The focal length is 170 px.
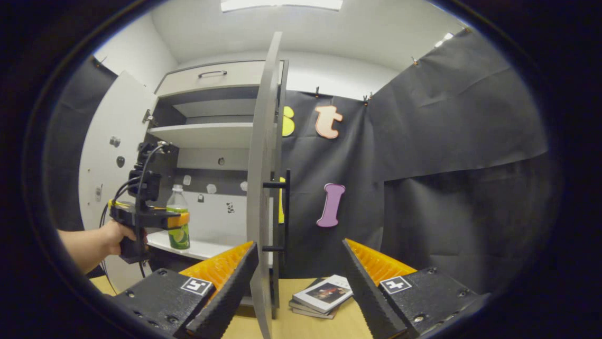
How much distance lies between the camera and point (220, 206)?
0.665m

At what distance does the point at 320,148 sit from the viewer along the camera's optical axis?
0.994 meters

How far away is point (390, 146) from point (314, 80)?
2.679 feet

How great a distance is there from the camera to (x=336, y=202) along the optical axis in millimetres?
945

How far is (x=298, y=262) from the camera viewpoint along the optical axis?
2.797ft

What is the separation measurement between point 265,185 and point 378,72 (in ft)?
6.319

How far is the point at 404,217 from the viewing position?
724mm

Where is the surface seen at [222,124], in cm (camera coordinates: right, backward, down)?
(-23.1, -45.0, -15.6)

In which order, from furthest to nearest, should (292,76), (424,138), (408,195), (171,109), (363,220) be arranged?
1. (292,76)
2. (363,220)
3. (408,195)
4. (424,138)
5. (171,109)

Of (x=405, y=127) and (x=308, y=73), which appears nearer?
(x=405, y=127)

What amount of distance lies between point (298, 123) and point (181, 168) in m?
0.723

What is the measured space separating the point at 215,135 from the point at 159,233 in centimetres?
50.2

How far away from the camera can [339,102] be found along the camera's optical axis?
109.8 cm

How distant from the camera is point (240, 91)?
1.643 feet

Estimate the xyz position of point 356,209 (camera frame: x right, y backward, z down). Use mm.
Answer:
(334, -951, 270)

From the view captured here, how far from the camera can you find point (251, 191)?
0.597ft

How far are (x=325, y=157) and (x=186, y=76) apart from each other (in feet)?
2.812

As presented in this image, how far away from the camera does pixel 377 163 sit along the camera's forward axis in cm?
97.5

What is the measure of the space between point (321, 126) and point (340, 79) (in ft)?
2.134

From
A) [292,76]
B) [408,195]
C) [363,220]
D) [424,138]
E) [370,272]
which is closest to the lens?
[370,272]

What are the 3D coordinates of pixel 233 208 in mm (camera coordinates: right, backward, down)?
(-293, -675, 191)

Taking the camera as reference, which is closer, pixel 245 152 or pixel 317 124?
pixel 245 152
